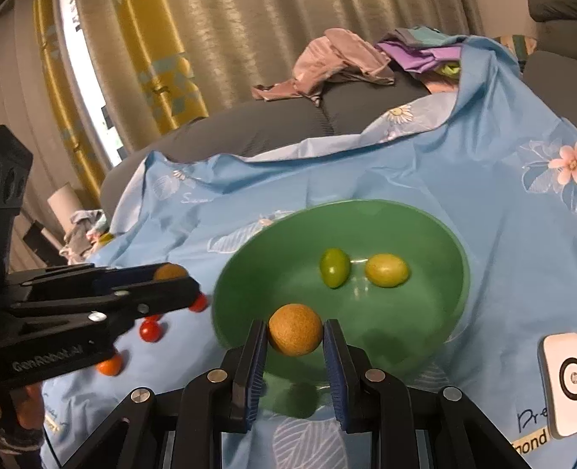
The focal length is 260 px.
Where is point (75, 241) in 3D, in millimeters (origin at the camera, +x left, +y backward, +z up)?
(744, -681, -1)

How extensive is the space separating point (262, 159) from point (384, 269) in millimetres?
448

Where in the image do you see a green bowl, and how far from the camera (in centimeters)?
(444, 241), 18.7 centimeters

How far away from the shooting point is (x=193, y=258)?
39.6 cm

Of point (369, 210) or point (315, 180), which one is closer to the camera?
point (369, 210)

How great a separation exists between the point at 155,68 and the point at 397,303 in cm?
118.7

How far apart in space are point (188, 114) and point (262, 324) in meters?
1.13

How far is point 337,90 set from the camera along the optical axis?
575 mm

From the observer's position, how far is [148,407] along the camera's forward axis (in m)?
0.05

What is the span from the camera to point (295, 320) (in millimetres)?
110

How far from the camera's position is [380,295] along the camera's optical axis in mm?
248

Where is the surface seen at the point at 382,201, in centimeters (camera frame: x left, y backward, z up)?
(-9.5, -25.2, 3.5)

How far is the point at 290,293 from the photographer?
0.924ft

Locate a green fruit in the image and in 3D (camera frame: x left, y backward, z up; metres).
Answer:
(335, 267), at (-0.049, -0.270, -0.034)

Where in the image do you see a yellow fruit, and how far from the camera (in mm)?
[386, 270], 240 mm

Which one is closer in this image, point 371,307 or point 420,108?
point 371,307

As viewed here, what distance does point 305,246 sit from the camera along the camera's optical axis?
29.2 cm

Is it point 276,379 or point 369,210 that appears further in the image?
point 369,210

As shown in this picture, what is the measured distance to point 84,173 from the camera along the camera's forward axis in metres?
1.02

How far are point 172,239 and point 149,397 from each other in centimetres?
44.3
